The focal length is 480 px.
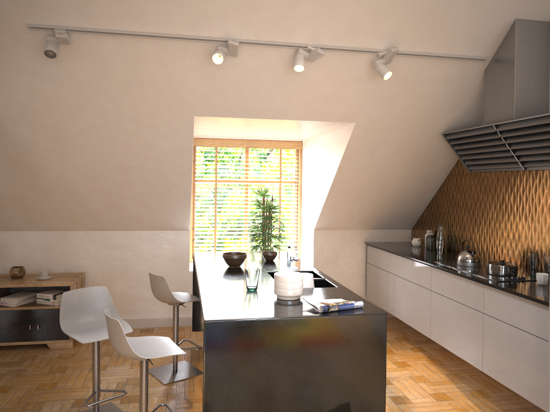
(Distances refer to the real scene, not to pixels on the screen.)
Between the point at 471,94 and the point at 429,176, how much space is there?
1.12m

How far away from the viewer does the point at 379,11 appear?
3.48 m

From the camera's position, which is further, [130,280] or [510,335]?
[130,280]

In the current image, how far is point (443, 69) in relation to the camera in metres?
3.97

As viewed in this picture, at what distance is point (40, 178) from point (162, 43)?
194 cm

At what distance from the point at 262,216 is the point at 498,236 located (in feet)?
8.37

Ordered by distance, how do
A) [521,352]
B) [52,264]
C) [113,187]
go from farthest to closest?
[52,264] → [113,187] → [521,352]

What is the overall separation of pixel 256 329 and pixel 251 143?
380 centimetres

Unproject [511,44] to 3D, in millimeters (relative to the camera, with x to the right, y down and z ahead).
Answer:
(1840, -1102, 3700)

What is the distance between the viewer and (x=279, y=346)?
8.21 ft

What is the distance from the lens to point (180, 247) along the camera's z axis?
17.6 ft

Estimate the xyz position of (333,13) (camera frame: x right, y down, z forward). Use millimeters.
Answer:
(426, -1249, 3449)

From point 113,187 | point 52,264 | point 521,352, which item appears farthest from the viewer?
point 52,264

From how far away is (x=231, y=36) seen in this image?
3.50 m

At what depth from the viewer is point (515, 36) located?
366 cm

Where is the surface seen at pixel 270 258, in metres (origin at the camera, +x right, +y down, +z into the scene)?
(-0.04, 0.66, 4.31)

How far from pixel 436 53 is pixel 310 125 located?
1.33 metres

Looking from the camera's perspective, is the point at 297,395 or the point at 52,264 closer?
the point at 297,395

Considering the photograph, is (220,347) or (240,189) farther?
(240,189)

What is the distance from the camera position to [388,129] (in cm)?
446

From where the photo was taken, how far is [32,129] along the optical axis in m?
3.98

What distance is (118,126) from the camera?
13.3ft

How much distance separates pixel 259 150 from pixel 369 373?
13.1 ft
